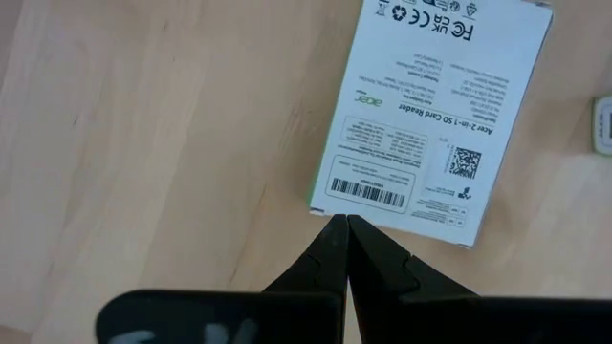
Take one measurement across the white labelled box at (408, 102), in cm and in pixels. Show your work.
Real span ≈ 8.4 cm
Edge pixels: (341, 85), (512, 130)
Apparent span = √((512 − 341)² + (130 − 85)²) = 177 px
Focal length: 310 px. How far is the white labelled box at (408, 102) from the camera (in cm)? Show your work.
Distance = focal length × real span ÷ apparent span = 310 × 8.4 ÷ 177 = 14.7 cm
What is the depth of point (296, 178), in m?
0.16
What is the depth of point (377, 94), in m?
0.14
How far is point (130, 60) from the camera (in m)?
0.15
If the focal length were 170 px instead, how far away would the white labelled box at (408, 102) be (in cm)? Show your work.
Distance = focal length × real span ÷ apparent span = 170 × 8.4 ÷ 177 = 8.1 cm
